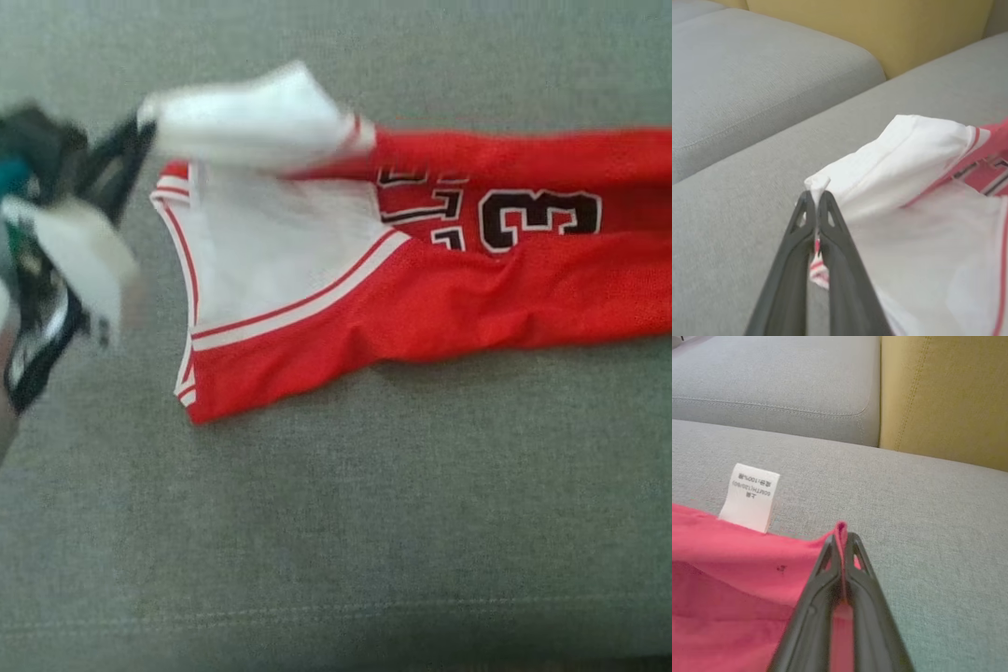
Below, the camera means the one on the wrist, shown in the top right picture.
camera range to the point at (874, 235): 0.188 metres
camera range to the point at (865, 135): 0.292 metres
camera range to the point at (805, 26): 0.841 metres
camera range to the point at (950, 252): 0.175 metres
camera range to the point at (764, 192): 0.244 metres
